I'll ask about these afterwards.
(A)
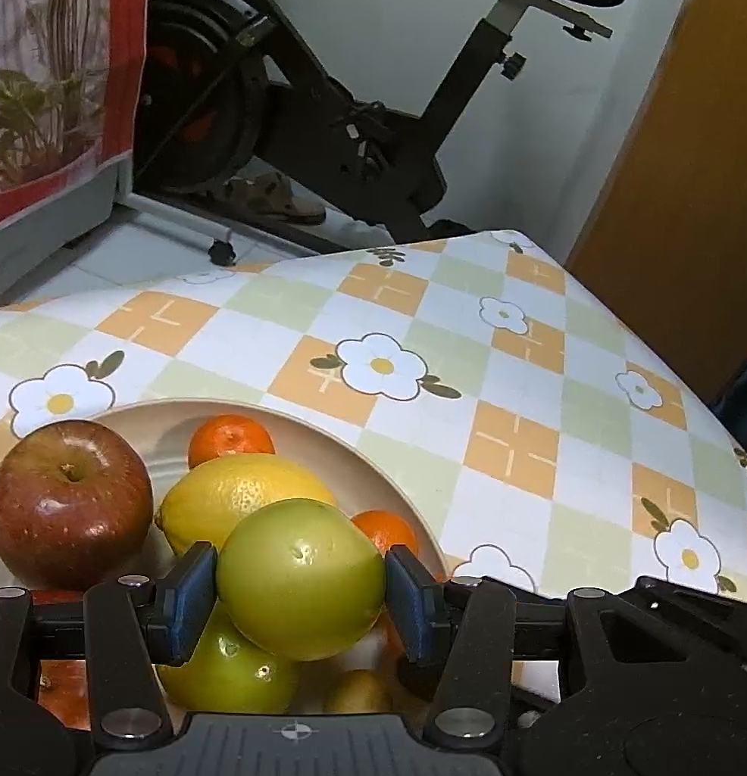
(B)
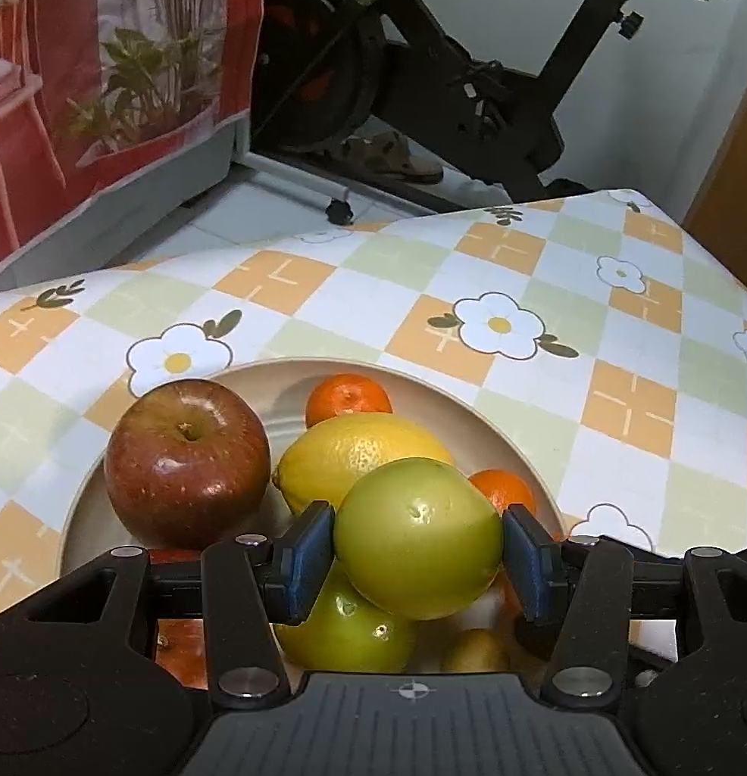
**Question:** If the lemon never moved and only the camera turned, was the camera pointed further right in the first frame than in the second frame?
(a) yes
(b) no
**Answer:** (a) yes

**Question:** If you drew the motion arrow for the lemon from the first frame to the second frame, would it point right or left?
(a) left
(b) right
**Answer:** (b) right

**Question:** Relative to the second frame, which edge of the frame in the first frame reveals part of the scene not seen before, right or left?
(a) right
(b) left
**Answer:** (a) right

